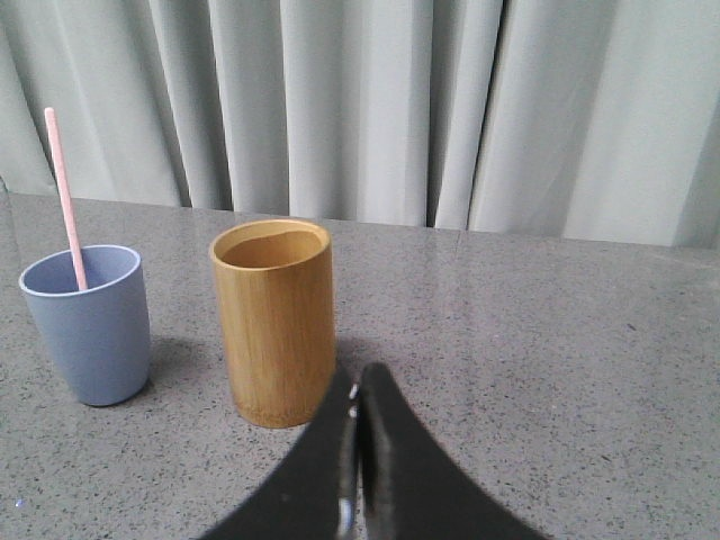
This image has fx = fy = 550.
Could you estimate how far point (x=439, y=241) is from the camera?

It's roughly 67.1 cm from the lens.

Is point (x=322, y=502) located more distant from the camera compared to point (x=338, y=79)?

No.

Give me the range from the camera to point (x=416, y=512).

It's 6.5 cm away.

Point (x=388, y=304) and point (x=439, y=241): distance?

Looks like 15.8 cm.

